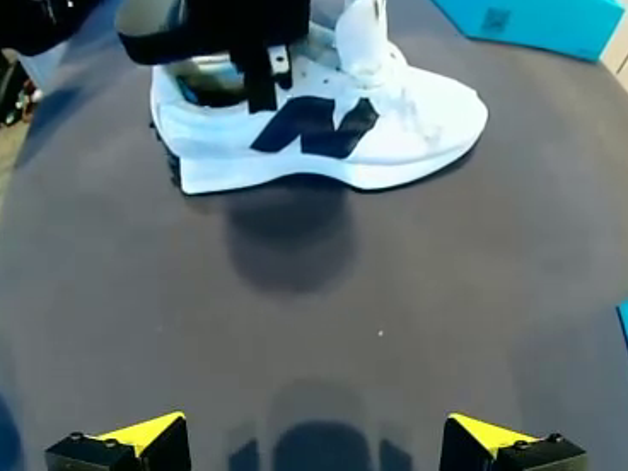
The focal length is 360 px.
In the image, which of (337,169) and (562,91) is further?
(562,91)

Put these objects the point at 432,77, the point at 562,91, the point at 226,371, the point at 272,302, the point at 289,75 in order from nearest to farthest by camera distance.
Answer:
the point at 289,75 → the point at 226,371 → the point at 272,302 → the point at 432,77 → the point at 562,91

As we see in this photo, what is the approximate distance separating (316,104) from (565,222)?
0.259 meters

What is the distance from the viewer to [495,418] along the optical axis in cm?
21.4

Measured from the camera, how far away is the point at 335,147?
281 millimetres

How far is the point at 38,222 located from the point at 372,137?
348mm

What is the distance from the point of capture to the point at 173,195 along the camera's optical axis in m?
0.309

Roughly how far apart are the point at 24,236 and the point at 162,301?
207 mm

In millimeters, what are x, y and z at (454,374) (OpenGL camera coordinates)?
(103, -98, -232)

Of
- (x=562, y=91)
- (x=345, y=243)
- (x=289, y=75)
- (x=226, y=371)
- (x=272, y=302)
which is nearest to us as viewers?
(x=289, y=75)

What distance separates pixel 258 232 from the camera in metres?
0.288

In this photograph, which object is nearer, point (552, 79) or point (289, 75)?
point (289, 75)

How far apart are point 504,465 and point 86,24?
85.5cm

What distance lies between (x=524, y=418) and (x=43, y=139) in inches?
23.97

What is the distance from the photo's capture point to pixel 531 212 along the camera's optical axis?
0.972 feet

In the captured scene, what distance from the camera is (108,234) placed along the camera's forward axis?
293mm

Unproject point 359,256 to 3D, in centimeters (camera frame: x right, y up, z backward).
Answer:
(3.5, -1.6, -27.6)

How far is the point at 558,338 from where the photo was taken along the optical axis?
240 mm

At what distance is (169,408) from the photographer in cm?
22.3

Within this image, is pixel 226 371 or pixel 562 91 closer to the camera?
pixel 226 371

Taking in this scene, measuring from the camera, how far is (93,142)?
0.352 m

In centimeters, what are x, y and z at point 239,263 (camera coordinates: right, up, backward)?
(-5.8, -2.1, -27.6)

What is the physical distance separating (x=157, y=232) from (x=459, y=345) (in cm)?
26.3
